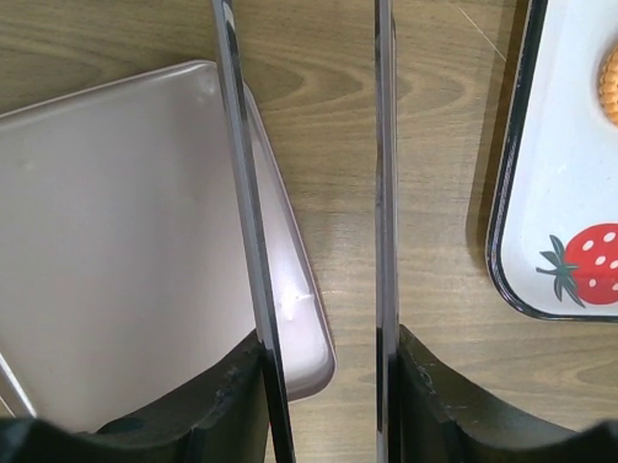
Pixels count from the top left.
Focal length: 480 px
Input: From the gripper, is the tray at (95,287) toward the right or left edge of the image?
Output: left
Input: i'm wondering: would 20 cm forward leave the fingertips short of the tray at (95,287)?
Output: no
